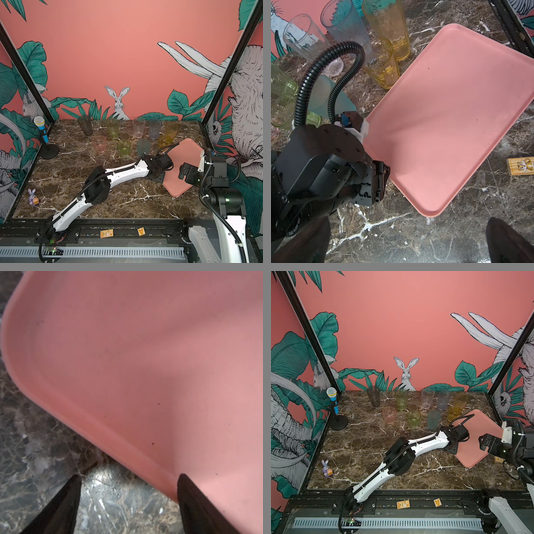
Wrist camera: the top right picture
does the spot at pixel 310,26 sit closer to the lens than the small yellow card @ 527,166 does no
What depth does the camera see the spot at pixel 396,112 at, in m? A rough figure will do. 0.41 m
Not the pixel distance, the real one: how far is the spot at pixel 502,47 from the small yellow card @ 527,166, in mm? 251 mm
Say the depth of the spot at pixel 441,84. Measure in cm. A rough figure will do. 40 cm
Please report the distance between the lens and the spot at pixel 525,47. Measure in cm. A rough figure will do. 41 cm
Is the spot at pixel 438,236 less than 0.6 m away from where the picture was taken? yes
